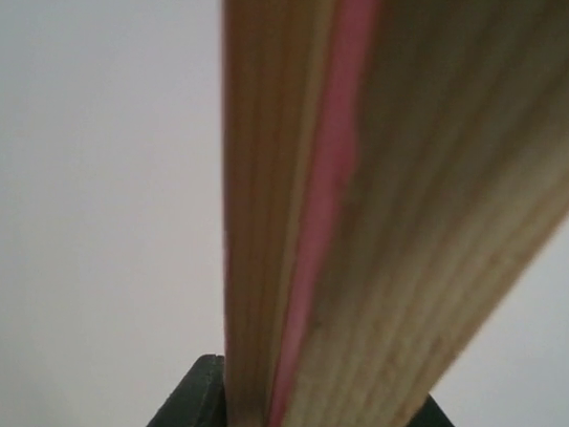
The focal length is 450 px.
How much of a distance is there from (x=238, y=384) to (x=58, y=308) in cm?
46.7

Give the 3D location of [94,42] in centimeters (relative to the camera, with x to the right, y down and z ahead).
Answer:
(-24.7, -22.2, 57.8)

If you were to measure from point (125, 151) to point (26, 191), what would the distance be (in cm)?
12.0

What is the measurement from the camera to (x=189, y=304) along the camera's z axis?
0.475 m

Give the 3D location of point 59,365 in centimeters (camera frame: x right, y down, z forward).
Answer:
(-23.1, 15.5, 45.0)

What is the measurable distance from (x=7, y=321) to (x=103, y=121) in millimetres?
250

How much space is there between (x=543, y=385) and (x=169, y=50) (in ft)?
1.895

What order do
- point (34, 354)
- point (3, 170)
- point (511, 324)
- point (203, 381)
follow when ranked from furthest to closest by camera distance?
point (3, 170) > point (511, 324) > point (34, 354) > point (203, 381)

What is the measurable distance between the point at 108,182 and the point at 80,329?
0.549 ft

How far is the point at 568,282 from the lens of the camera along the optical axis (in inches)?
19.74

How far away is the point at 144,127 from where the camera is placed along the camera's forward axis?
54.0 cm

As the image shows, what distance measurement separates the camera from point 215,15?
596 mm

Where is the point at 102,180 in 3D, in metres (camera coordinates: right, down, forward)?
(-0.212, -0.038, 0.517)

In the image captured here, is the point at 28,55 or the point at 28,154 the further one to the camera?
the point at 28,55

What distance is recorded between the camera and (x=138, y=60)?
22.46 inches

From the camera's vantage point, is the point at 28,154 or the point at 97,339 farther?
the point at 28,154

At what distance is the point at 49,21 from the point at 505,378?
2.289 ft

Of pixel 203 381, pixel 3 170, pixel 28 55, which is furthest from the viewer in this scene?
pixel 28 55

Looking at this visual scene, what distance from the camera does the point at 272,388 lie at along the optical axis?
6.7cm

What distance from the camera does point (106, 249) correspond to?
49.1 centimetres

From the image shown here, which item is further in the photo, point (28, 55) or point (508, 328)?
point (28, 55)

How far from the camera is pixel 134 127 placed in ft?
1.772

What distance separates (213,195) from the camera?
51.5 cm
